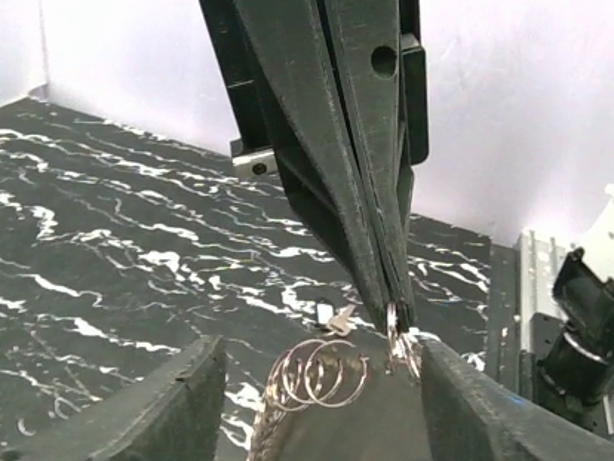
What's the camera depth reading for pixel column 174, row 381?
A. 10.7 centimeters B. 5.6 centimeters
A.
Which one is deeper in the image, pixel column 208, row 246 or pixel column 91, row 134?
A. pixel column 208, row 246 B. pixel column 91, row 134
B.
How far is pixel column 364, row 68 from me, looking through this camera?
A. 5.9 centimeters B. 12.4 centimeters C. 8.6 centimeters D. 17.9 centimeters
D.
